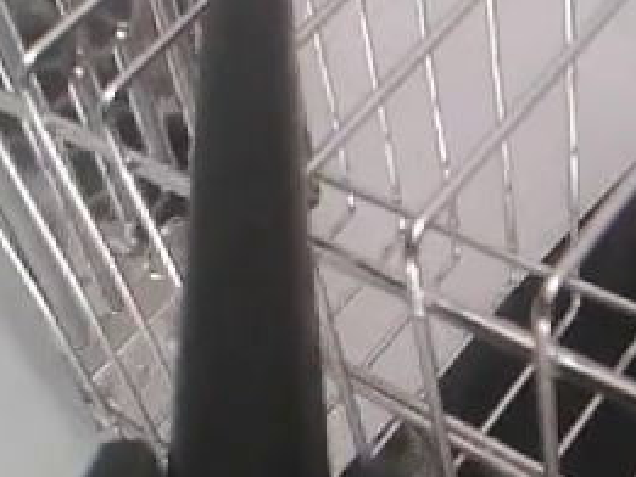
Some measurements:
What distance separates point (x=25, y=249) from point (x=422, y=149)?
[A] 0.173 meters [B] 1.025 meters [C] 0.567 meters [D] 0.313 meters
[A]
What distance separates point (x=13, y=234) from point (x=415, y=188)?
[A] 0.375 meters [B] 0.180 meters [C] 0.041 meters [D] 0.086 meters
[B]
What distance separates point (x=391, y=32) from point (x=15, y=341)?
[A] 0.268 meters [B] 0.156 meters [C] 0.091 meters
[B]
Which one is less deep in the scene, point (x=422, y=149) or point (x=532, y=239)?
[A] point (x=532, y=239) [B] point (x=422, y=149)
[B]
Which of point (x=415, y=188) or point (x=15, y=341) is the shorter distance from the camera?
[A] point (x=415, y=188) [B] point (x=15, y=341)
[B]
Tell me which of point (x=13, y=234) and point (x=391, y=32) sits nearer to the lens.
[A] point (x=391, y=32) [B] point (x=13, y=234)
[B]
